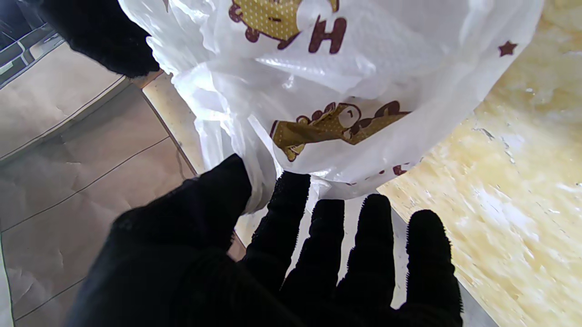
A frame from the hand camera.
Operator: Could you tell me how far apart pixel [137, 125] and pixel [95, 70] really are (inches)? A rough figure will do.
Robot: Estimated: 9 inches.
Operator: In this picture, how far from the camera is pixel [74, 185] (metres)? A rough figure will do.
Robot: Depth: 0.65 metres.
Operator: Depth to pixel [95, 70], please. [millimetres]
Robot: Approximately 757 millimetres.
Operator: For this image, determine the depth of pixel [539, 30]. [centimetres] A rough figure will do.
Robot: Looks like 14 centimetres.
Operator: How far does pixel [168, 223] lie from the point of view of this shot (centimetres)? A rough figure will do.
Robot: Around 6 centimetres.
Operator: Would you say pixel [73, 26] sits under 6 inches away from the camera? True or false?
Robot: False.
